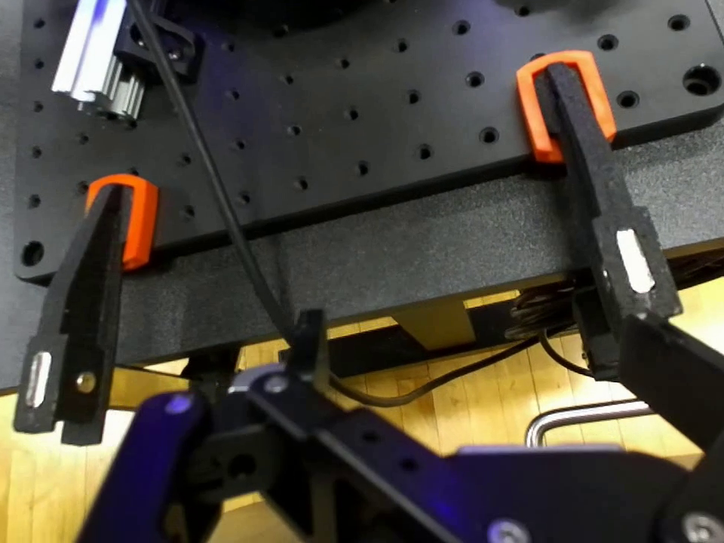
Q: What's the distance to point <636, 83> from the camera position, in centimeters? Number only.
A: 20.0
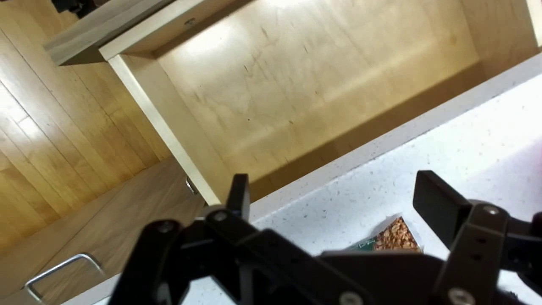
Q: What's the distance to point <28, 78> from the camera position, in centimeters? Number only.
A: 103.8
